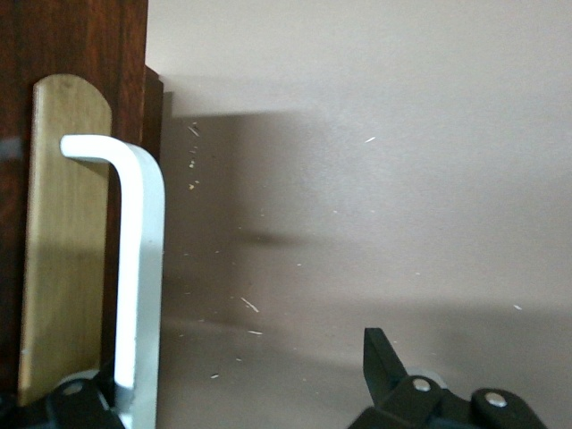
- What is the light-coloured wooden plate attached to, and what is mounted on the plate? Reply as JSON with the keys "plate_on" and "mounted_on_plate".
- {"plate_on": "dark brown wood", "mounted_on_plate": "white handle"}
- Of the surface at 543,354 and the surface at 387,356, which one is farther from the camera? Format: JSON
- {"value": "surface at 543,354"}
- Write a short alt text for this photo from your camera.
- A close view past a robot's black gripper of a white handle mounted on wood, against a pale surface with chips and scuffs.
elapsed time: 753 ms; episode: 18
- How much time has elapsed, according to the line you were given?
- 753 ms
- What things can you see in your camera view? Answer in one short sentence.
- I can see a white handle on a light wooden plate, dark brown wood, a pale scuffed surface and black gripper parts.
